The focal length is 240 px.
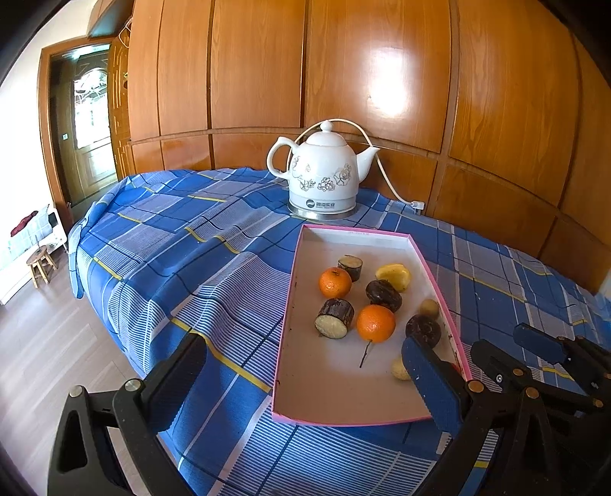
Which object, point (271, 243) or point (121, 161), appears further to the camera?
point (121, 161)

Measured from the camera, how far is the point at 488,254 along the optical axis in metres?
0.413

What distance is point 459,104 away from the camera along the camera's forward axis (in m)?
0.360

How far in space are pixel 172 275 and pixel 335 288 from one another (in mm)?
217

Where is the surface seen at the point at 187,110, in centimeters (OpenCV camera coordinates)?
(-46.8, -62.4, 70.2)

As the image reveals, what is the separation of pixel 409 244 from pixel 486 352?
0.284 meters

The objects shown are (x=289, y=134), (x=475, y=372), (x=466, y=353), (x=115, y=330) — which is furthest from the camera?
(x=289, y=134)

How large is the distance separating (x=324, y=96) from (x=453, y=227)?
0.479m

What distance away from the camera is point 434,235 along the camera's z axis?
0.457 m

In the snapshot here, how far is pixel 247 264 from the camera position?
0.326 m

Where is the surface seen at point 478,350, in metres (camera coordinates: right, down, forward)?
(0.118, 0.057, 0.119)

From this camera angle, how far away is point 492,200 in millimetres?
442

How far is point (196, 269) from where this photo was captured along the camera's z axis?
314 mm

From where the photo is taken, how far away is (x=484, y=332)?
0.251 metres

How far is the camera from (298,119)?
1.896ft

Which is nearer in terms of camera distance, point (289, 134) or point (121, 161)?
point (289, 134)

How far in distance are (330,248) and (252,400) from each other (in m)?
0.262
